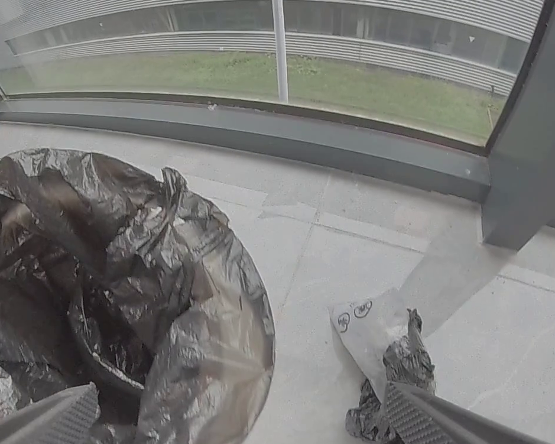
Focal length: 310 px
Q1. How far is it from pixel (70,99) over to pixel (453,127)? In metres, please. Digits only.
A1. 0.908

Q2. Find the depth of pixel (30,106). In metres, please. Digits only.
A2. 0.723

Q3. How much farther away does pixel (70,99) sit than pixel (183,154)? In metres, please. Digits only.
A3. 0.118

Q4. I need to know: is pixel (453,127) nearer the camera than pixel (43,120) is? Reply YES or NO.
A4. YES

